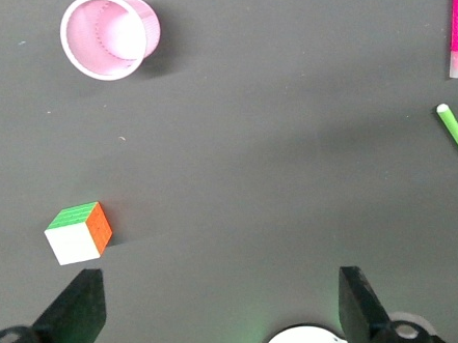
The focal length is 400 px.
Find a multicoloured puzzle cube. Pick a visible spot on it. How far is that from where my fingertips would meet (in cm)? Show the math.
Where the fingertips would meet: at (223, 294), depth ≈ 16.4 cm
Multicoloured puzzle cube: at (79, 232), depth ≈ 56.0 cm
Forward = object depth − fingertip depth = 56.0 − 16.4 = 39.6 cm
Right of the fingertips ≈ -22.6 cm
Down from the fingertips ≈ 6.4 cm
Total distance = √(forward² + right² + down²) = √(39.6² + (-22.6)² + 6.4²) = 46.0 cm
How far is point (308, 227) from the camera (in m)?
0.624
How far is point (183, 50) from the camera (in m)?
0.525
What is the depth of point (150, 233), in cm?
62.5
